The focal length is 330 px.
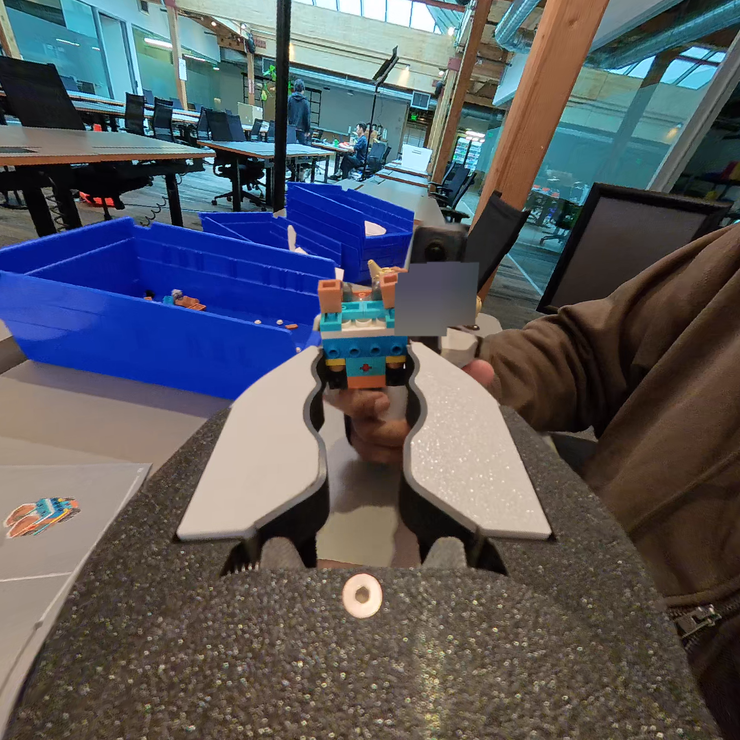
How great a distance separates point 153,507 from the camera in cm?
6.6

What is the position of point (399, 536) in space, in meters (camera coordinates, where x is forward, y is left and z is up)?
(0.254, -0.023, -0.130)

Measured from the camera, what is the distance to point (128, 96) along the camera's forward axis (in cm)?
406.4

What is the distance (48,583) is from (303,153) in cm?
517.4

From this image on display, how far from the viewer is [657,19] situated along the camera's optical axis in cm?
332.6

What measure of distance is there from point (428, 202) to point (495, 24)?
4799 mm

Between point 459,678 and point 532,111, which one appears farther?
point 532,111

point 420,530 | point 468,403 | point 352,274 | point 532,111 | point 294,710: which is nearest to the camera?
point 294,710

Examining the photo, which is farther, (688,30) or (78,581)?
(688,30)

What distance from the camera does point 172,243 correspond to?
1.452ft

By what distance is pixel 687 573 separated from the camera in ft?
0.76

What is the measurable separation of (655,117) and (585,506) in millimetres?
5216

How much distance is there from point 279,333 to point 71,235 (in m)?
0.29

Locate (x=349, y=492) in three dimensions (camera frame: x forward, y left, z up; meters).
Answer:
(0.278, 0.017, -0.104)

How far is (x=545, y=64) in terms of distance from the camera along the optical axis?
130.9cm

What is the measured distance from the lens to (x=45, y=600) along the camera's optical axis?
159 millimetres

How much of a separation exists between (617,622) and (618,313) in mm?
412

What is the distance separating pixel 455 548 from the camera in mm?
59

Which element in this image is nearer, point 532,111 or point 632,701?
point 632,701

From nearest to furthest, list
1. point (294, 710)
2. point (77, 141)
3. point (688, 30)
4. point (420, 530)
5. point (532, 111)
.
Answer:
1. point (294, 710)
2. point (420, 530)
3. point (532, 111)
4. point (77, 141)
5. point (688, 30)

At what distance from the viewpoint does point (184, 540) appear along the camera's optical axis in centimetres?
6.1

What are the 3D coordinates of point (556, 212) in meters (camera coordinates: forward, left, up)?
(4.714, -2.656, 2.233)

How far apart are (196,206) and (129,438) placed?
15.165ft
